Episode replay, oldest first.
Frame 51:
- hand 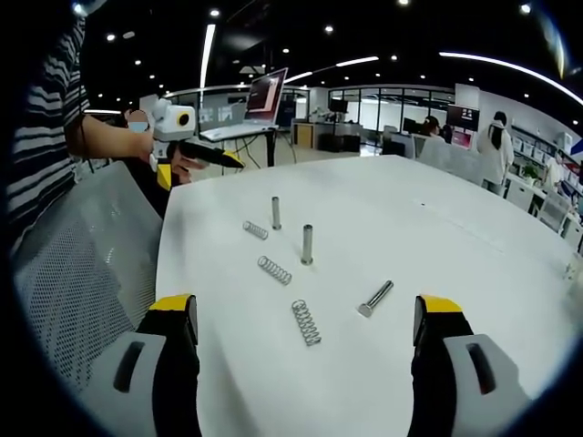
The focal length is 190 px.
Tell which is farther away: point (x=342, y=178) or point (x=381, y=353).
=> Point (x=342, y=178)
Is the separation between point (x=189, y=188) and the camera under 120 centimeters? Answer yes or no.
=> Yes
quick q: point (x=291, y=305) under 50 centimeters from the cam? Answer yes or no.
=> Yes
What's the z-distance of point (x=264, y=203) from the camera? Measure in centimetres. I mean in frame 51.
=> 44.3 centimeters
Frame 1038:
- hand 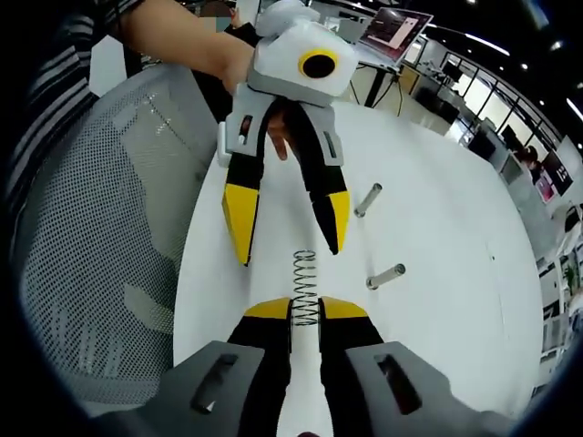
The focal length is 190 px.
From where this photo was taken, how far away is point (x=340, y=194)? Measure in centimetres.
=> 14.5 centimeters
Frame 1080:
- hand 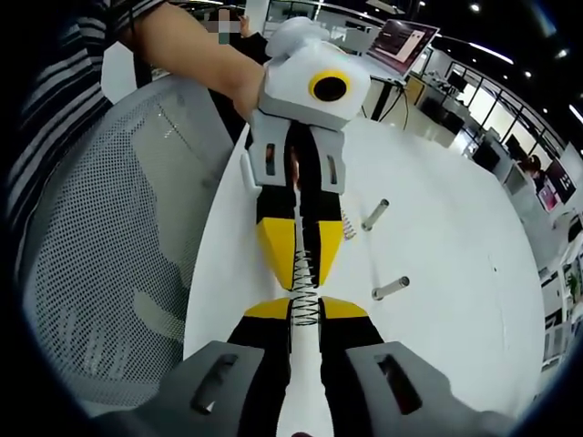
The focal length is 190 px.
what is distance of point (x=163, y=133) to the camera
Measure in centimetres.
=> 18.7 centimeters
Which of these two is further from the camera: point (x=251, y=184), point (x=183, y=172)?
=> Point (x=183, y=172)
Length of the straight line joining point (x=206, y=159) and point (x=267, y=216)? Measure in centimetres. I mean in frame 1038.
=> 15.7 centimeters
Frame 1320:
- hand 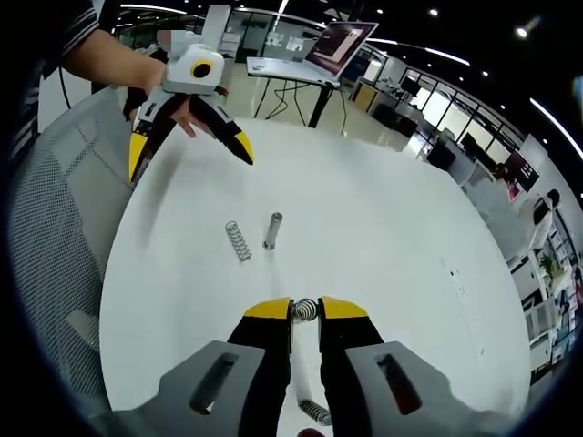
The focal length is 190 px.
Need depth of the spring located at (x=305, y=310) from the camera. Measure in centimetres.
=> 11.6 centimeters
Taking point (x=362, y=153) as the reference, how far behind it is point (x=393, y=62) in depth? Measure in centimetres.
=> 329.6 centimeters
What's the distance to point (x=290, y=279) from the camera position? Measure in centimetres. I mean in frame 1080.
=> 11.6 centimeters
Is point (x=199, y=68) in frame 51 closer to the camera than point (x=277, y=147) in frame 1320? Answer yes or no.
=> No
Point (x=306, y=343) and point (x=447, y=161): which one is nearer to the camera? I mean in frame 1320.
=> Point (x=306, y=343)
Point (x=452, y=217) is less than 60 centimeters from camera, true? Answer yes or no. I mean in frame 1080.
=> Yes
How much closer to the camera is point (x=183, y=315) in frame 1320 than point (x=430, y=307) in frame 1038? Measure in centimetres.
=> 4.5 centimeters
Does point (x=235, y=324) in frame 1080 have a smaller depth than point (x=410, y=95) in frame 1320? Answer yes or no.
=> Yes
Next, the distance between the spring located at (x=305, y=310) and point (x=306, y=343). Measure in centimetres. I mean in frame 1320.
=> 8.8 centimeters
